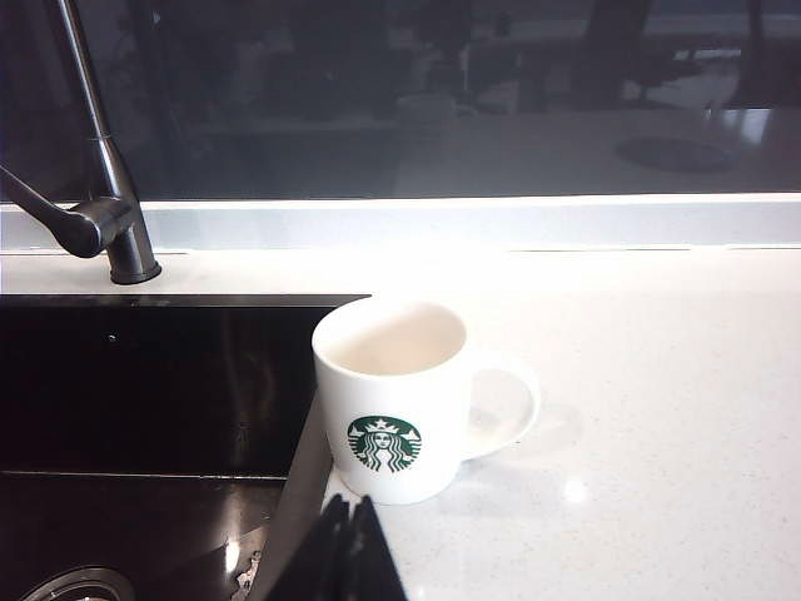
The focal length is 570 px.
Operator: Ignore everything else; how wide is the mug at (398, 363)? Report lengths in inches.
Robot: 4.4 in
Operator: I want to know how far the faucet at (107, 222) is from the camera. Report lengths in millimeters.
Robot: 517 mm
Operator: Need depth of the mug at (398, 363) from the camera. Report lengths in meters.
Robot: 0.350 m
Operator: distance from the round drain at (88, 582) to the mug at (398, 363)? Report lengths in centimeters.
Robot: 37.8 cm
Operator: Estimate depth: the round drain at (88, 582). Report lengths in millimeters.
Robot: 501 mm
